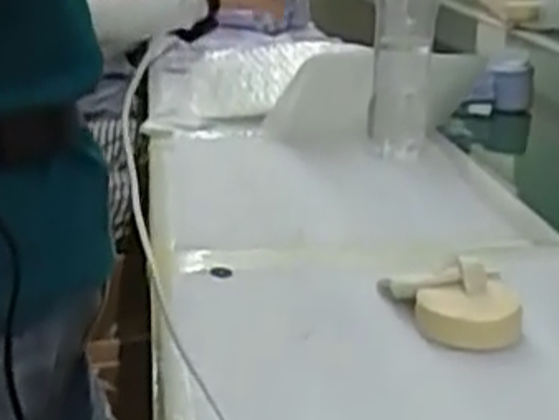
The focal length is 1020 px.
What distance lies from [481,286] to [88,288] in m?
0.26

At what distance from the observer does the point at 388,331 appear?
0.64 metres

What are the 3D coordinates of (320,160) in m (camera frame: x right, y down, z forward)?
(0.044, -0.053, 1.088)

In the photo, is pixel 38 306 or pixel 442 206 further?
pixel 442 206

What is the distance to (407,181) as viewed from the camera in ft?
3.44

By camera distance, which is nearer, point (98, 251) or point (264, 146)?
point (98, 251)

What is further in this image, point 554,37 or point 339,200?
point 554,37

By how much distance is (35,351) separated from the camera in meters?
0.51

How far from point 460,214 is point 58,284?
0.62 meters

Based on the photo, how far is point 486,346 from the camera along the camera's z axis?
625mm

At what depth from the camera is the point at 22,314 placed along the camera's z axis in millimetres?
492

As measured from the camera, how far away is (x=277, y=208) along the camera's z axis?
1.18 meters

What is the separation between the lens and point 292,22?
2.04 m

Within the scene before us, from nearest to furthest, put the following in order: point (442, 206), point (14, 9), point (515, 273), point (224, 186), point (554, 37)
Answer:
point (14, 9) → point (515, 273) → point (442, 206) → point (224, 186) → point (554, 37)

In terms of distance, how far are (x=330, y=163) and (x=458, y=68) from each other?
0.18 m

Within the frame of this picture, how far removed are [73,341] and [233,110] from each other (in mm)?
736

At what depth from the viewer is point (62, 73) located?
0.49 m

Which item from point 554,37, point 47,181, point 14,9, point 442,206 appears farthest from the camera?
point 554,37

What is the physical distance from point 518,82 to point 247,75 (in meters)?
0.34

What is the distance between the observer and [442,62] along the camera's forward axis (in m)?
1.11

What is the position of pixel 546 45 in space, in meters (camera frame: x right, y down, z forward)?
(0.534, -0.328, 2.044)

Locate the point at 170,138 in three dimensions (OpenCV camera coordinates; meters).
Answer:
(-0.122, -0.079, 1.134)

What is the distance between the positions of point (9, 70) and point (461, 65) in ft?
2.50
